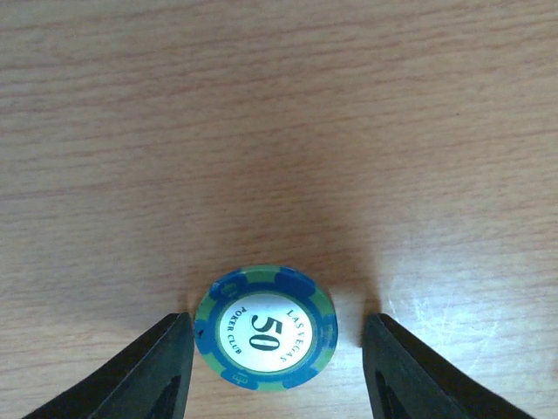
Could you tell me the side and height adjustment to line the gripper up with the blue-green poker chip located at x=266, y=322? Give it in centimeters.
0.3 cm left, then 0.6 cm up
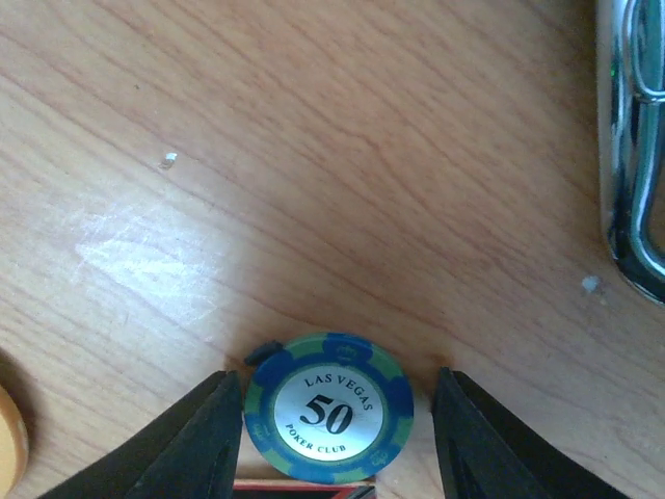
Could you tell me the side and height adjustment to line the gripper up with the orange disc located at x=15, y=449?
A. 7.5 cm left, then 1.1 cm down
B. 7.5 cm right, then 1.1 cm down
A
